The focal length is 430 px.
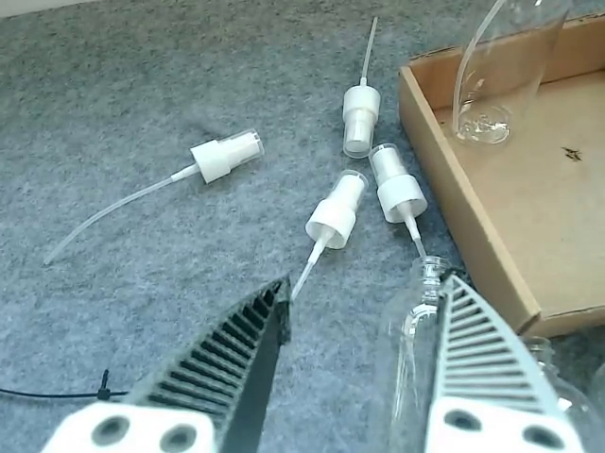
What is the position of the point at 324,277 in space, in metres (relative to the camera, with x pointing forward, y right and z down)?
(0.223, 0.012, 0.028)

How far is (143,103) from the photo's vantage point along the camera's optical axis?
1.029ft

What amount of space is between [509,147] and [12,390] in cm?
29.7

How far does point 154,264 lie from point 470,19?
278 millimetres

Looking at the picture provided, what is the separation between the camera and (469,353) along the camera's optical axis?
92 mm

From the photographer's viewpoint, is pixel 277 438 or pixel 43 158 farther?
pixel 43 158

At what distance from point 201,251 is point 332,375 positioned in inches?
3.91

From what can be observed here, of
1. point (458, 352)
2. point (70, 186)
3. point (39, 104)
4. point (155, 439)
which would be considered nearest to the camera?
point (155, 439)

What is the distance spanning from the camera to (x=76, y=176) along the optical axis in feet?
0.935

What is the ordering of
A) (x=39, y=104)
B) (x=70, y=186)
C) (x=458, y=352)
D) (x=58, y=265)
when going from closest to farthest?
(x=458, y=352) → (x=58, y=265) → (x=70, y=186) → (x=39, y=104)

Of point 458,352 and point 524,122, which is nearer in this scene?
point 458,352

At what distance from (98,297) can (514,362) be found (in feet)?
0.704

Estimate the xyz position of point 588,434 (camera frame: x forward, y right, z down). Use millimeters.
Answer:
(172, 117, 85)

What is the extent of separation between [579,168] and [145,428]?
25.0 centimetres

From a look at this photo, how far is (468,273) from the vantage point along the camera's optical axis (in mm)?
213

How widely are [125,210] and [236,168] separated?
7.3 centimetres

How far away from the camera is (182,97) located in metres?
0.311

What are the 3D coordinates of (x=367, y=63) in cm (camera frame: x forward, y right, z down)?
(29.7, 4.6, -11.3)

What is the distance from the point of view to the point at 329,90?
0.966ft

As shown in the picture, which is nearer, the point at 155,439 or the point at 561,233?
the point at 155,439

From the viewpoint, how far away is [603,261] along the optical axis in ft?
0.677

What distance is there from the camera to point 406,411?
0.186 m

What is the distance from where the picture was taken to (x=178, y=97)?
31.1 cm
